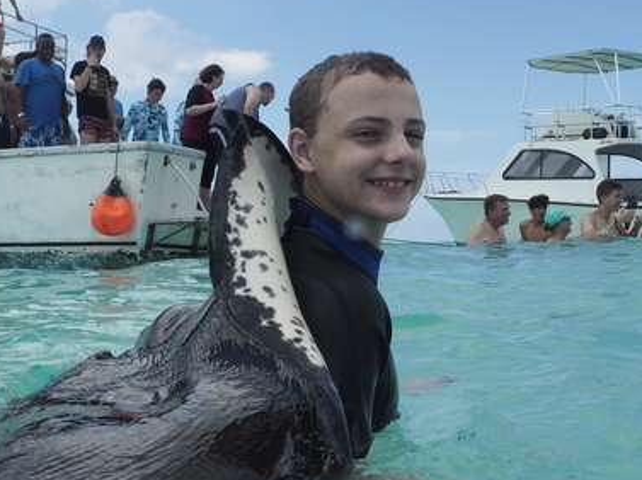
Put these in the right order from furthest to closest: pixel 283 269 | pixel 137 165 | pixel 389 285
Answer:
pixel 137 165, pixel 389 285, pixel 283 269

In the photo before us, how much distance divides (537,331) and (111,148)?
21.9 ft

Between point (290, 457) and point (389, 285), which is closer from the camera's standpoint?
point (290, 457)

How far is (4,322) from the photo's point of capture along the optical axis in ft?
21.9

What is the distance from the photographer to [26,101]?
11483 millimetres

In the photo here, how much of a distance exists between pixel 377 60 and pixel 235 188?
1.82 feet

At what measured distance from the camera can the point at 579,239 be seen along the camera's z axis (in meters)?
15.8

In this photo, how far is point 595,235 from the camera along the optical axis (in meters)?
15.6

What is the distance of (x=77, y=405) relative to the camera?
7.65 ft

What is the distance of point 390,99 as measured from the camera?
8.42 ft

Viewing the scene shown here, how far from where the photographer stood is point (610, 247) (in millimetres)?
13982

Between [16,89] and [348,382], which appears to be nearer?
[348,382]

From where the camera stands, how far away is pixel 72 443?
2082 millimetres

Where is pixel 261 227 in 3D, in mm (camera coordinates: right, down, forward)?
(-165, -35, 2487)

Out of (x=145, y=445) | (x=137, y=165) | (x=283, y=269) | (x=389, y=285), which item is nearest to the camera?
(x=145, y=445)

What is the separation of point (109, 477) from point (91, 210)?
964 centimetres

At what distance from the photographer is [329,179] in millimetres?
2617

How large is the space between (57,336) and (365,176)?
4.02 metres

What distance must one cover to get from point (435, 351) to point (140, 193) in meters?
6.39

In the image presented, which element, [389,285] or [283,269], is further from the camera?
[389,285]

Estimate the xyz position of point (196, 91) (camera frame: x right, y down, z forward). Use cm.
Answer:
(-163, -195, 1184)

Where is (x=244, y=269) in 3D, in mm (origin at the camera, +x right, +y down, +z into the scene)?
(-207, 81, 2420)

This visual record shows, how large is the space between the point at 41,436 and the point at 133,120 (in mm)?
11216
